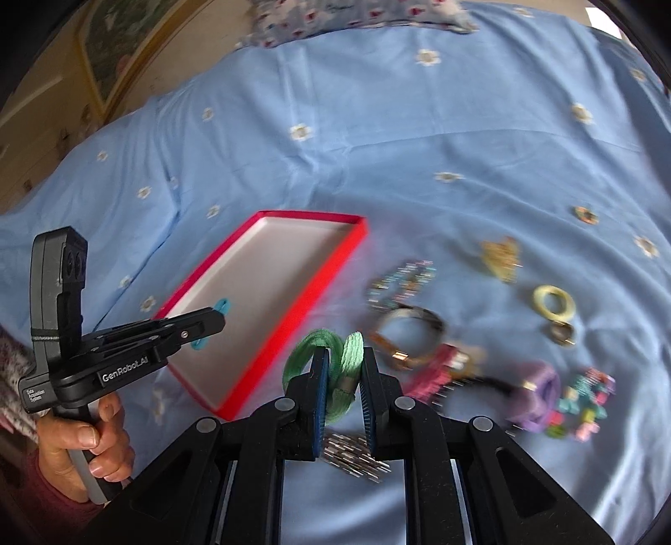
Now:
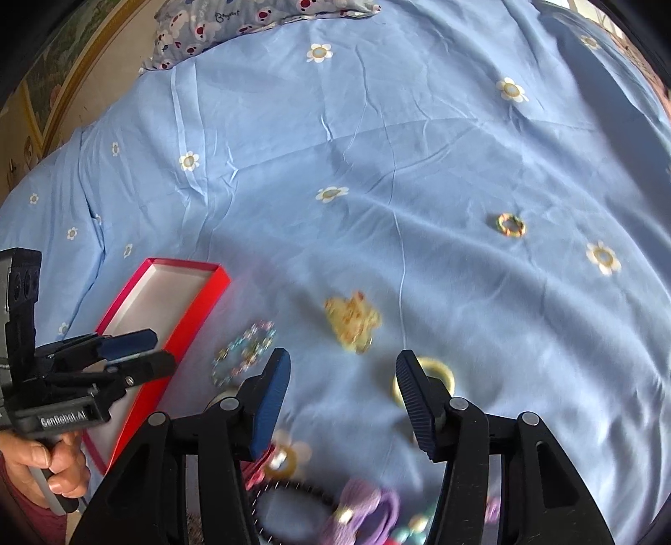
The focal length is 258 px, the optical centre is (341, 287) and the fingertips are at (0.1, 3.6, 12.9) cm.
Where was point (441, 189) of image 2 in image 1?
[535, 184]
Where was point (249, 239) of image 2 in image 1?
[383, 201]
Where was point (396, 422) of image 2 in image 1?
[541, 327]
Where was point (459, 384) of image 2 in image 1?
[573, 303]
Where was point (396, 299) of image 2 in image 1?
[526, 248]
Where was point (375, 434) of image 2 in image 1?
[528, 336]
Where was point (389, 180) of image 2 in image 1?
[495, 172]
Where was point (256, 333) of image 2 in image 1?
[414, 269]
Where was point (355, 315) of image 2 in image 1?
[508, 252]
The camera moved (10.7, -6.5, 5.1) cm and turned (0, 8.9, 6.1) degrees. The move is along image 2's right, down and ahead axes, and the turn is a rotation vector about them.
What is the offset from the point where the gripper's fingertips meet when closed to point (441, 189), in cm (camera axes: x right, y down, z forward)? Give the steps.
Match in image 1: (535, 184)
Lens distortion: too large to triangulate
Depth ≈ 26.7 cm
Right of the camera ≈ 11.6 cm
Down from the camera ≈ -11.3 cm
Offset = (right, down, depth) - fingertips = (11.6, -11.3, 26.7) - (0.1, 3.6, 12.9) = (11.5, -14.9, 13.8) cm
Would the fingertips close on that exact spot? no
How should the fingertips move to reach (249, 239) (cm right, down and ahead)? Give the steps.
Match in image 1: (383, 201)
Lens distortion: too large to triangulate
Depth ≈ 30.3 cm
Right of the camera ≈ -11.4 cm
Down from the camera ≈ -5.9 cm
Offset = (right, down, depth) - fingertips = (-11.4, -5.9, 30.3) - (0.1, 3.6, 12.9) = (-11.5, -9.5, 17.4) cm
Would the fingertips close on that exact spot? no
